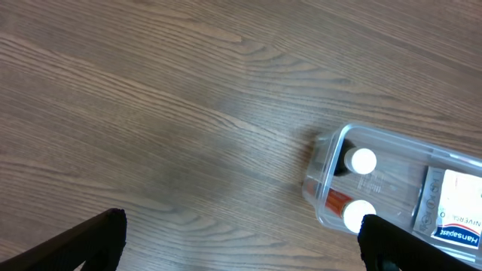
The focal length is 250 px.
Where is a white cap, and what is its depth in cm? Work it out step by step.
Pixel: (358, 208)
Endpoints: (345, 226), (368, 201)
Size in pixels = √((368 − 345)² + (226 − 201)²) = 34 px
Actual size ≈ 3.8 cm
Depth = focal length × actual size / size in pixels = 250 × 3.8 / 34 = 27.9 cm
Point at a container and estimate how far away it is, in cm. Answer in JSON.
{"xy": [388, 187], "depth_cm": 40.2}
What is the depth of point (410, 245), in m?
0.069
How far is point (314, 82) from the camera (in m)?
0.390
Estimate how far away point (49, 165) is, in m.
0.357
